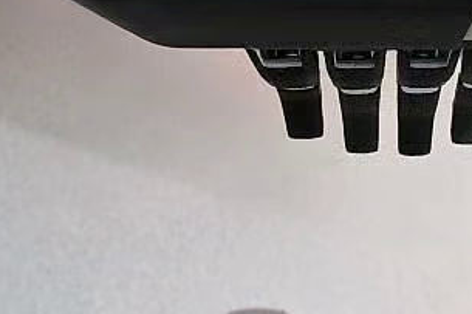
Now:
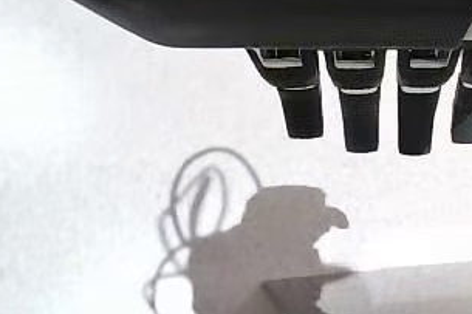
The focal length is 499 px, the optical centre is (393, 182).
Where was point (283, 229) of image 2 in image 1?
out of view
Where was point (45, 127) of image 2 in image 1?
out of view
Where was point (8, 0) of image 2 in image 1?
out of view
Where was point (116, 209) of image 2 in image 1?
out of view
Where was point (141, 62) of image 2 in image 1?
out of view
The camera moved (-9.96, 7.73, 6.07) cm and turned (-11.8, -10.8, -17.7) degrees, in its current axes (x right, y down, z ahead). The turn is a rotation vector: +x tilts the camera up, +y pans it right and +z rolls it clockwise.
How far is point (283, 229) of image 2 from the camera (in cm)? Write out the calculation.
In image 1: out of view, so can't triangulate
Depth by eye ~ 52.9 cm
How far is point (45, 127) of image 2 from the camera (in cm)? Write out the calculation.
In image 1: out of view, so can't triangulate
Depth by eye ~ 48.2 cm
